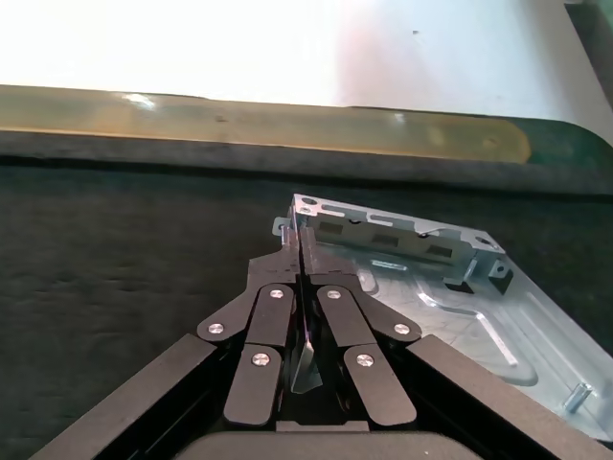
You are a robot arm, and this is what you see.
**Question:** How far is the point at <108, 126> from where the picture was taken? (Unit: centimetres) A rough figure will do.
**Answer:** Approx. 27cm

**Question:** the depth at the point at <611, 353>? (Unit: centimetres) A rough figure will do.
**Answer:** Approx. 25cm

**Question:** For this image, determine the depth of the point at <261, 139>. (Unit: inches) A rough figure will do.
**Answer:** Approx. 11in

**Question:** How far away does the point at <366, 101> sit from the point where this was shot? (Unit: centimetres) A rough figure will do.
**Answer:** Approx. 35cm

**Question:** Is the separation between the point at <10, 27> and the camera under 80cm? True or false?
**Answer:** True

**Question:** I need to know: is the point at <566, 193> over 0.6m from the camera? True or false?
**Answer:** False

